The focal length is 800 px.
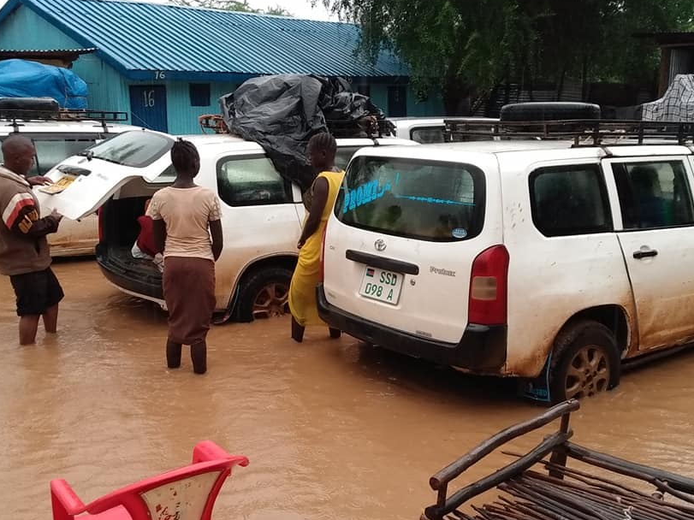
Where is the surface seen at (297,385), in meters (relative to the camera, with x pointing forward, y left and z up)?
(5.53, 0.34, -0.87)

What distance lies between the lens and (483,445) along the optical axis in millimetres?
3012

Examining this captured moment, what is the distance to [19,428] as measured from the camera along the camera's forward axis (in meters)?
4.75

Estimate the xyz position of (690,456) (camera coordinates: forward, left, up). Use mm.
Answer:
(4469, -1887, -1081)

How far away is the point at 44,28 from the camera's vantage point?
17.8 metres

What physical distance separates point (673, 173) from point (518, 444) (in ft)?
7.40

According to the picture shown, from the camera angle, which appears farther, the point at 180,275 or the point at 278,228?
the point at 278,228

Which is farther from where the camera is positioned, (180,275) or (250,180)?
(250,180)

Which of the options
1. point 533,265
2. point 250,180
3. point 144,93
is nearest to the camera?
point 533,265

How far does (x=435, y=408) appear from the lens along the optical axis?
16.7 feet

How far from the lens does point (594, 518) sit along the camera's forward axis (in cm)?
287

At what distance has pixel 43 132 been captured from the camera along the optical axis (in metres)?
8.94

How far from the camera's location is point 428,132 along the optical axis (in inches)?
389

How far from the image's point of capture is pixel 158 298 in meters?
6.49

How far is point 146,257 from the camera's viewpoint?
702 cm

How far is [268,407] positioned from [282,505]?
127 cm

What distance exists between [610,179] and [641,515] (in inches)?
106

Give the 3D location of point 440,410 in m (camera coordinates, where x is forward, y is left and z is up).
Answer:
(5.08, -0.59, -0.95)

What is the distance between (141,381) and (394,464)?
83.3 inches

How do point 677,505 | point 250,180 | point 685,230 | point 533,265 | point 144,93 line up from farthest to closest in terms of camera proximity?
point 144,93 > point 250,180 > point 685,230 > point 533,265 > point 677,505

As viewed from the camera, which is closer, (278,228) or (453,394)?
(453,394)

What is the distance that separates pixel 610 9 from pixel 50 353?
1551cm

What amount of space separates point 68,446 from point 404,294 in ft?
7.02
